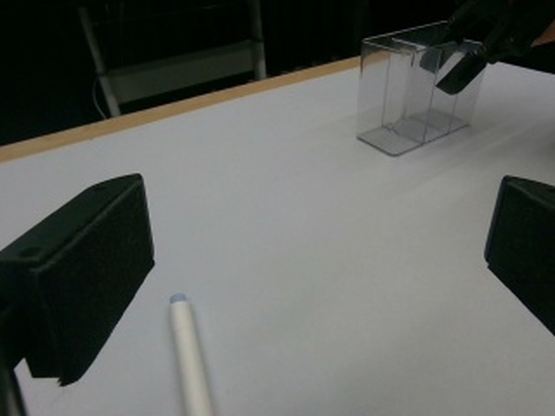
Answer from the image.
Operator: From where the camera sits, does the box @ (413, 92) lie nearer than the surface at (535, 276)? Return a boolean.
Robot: false
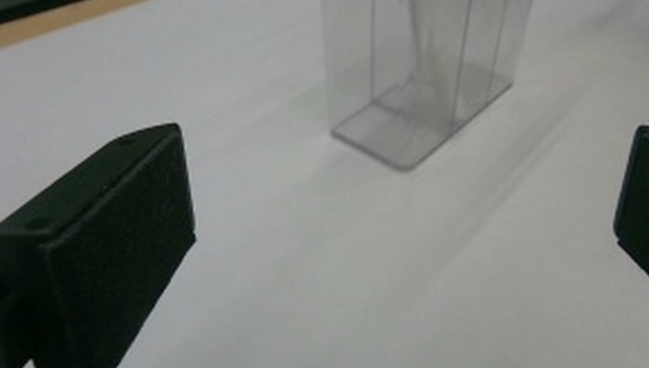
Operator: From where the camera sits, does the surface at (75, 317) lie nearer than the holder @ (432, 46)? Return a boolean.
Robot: true
